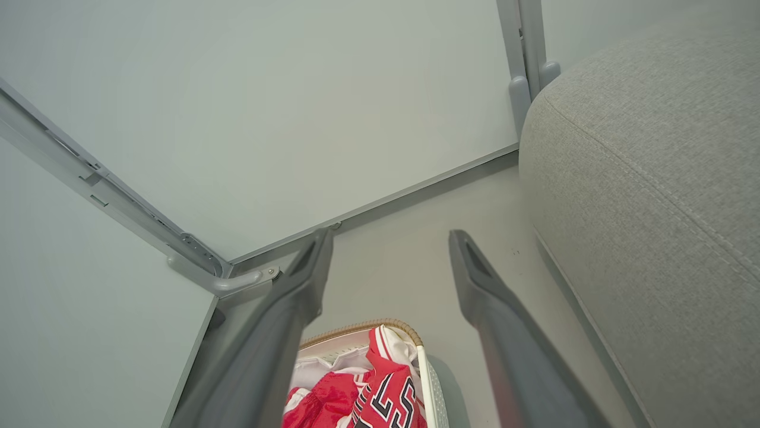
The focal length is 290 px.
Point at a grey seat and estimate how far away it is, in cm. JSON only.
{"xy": [639, 144], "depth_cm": 24.1}
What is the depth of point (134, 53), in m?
0.541
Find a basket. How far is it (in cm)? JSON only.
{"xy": [344, 339], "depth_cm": 48.3}
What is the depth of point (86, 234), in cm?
58.8
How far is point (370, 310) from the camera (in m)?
0.660
